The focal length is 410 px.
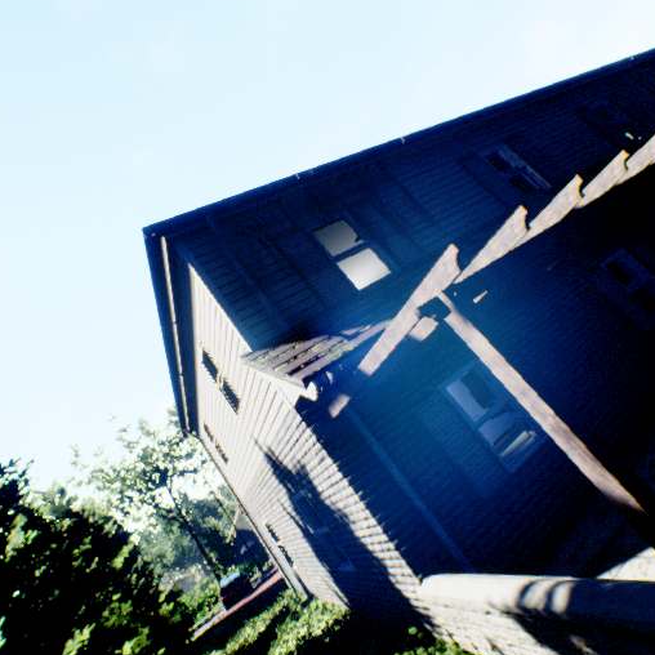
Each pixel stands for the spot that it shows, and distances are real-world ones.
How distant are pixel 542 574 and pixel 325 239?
739cm

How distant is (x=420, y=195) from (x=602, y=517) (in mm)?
6249

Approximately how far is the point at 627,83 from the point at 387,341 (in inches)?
596

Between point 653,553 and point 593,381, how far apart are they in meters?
3.55

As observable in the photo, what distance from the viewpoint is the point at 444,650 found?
16.3 ft

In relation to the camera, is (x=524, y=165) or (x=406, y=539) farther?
(x=524, y=165)

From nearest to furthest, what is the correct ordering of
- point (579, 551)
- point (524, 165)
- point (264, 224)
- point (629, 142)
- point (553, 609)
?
1. point (553, 609)
2. point (579, 551)
3. point (264, 224)
4. point (524, 165)
5. point (629, 142)

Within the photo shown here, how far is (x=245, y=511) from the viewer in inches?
528

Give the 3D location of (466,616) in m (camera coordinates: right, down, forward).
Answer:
(1.44, 3.03, 4.26)

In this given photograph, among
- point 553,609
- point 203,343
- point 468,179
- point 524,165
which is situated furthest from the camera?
point 524,165

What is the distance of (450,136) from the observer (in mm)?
9820

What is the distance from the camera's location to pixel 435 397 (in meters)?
6.28

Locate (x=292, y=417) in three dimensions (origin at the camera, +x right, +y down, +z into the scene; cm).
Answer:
(-52, 130, 588)

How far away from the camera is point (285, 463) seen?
7.23 meters

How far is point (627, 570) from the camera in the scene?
426 centimetres

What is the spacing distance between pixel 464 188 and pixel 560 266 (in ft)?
8.09

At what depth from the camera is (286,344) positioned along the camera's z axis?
5.74 m

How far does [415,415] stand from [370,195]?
14.7 feet

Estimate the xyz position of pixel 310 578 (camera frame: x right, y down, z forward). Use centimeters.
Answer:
(-46, 643, 1023)

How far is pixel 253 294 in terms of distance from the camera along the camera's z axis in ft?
21.1

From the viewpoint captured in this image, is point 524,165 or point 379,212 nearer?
point 379,212

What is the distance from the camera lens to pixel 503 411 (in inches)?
282

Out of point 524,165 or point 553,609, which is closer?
point 553,609
